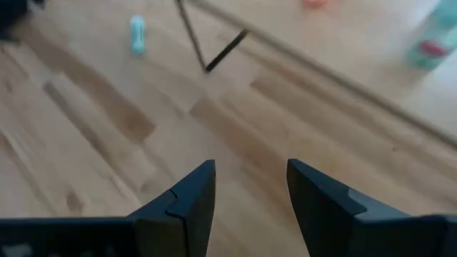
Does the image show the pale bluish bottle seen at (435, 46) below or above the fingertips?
Above
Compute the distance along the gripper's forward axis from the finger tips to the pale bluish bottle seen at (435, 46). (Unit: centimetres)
6.8 centimetres
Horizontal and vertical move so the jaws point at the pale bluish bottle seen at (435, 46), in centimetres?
Right by 12.5 centimetres; up by 5.3 centimetres
